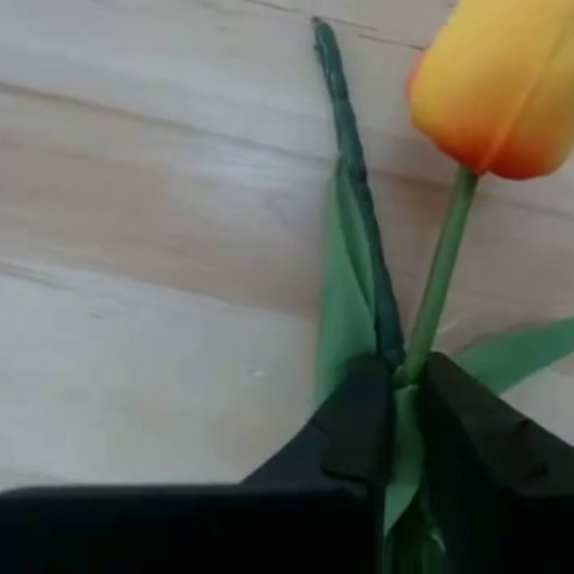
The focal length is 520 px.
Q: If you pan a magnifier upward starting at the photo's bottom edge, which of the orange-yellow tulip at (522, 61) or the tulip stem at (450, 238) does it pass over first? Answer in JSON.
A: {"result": "the tulip stem"}
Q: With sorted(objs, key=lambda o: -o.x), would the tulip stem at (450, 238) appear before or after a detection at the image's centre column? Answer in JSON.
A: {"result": "before"}
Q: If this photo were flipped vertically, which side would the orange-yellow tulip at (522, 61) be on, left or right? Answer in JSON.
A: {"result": "right"}
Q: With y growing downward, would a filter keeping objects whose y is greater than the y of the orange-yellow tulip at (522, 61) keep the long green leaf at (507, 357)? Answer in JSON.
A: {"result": "yes"}
